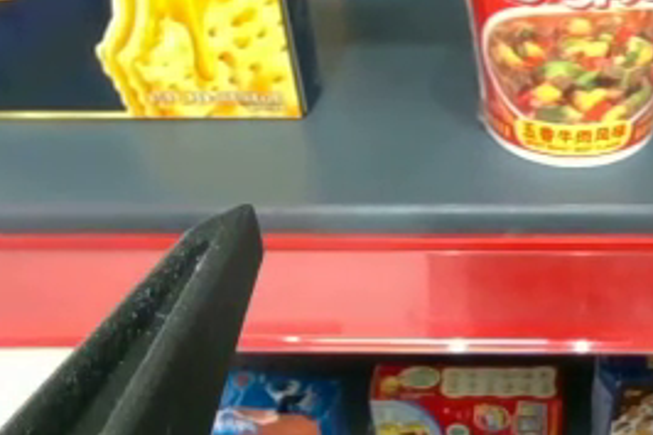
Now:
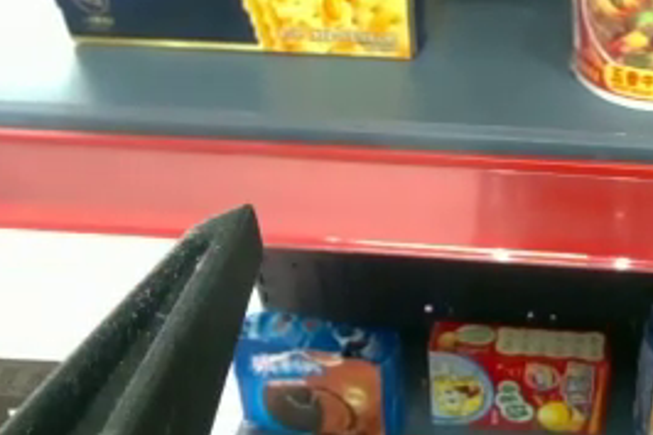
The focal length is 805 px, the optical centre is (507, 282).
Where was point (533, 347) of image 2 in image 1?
[481, 387]
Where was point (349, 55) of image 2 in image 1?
[232, 117]
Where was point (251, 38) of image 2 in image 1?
[118, 104]
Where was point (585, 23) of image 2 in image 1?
[489, 75]
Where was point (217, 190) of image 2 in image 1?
[78, 291]
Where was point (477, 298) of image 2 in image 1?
hidden
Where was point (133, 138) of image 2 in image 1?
out of view
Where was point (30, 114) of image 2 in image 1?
out of view
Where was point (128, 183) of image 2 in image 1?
out of view
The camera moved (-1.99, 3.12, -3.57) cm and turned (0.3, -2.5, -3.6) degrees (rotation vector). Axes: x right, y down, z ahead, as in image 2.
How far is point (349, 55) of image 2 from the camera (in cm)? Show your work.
In image 1: (232, 117)
Lens distortion: small
Corrected for the turn = (232, 117) rotated by (-0.3, 2.5, 3.6) degrees = (281, 108)
Shift in x = 281 - 349 = -68 px
Pixels from centre = 281 - 507 = -226 px
Depth = (focal length × move right - pixels from centre × move ahead) / shift = (805 × (-1.99) - (-226) × (-3.57)) / (-68) = (-1601.95 - 806.82) / (-68) = -2408.77 / (-68) = 35.4 cm
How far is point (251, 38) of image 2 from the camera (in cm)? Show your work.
In image 1: (118, 104)
Lens distortion: small
Corrected for the turn = (118, 104) rotated by (-0.3, 2.5, 3.6) degrees = (172, 89)
Shift in x = 172 - 251 = -79 px
Pixels from centre = 172 - 507 = -335 px
Depth = (focal length × move right - pixels from centre × move ahead) / shift = (805 × (-1.99) - (-335) × (-3.57)) / (-79) = (-1601.95 - 1195.95) / (-79) = -2797.9 / (-79) = 35.4 cm
